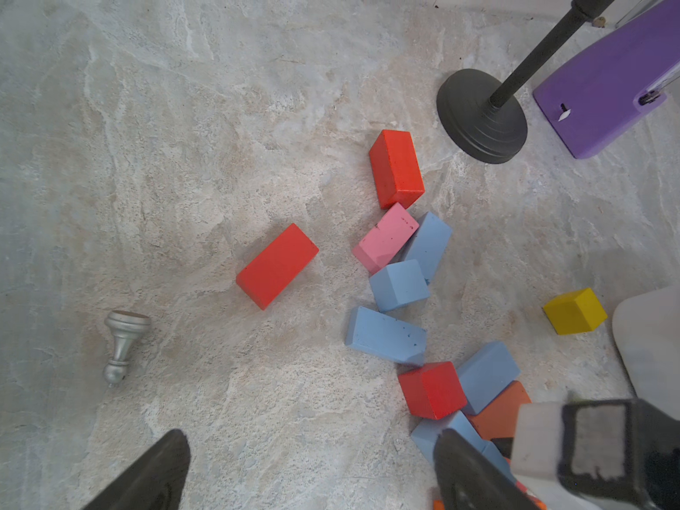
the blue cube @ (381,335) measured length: 62mm
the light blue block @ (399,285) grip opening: 39mm
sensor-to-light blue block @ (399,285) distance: 215mm
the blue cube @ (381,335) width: 29mm
